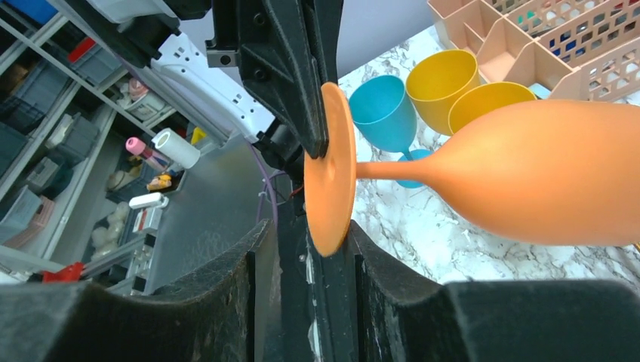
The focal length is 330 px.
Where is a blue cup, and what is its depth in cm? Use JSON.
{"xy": [392, 137], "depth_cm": 42.7}
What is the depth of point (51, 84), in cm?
207.6
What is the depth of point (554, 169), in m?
0.131
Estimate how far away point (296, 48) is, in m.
0.149
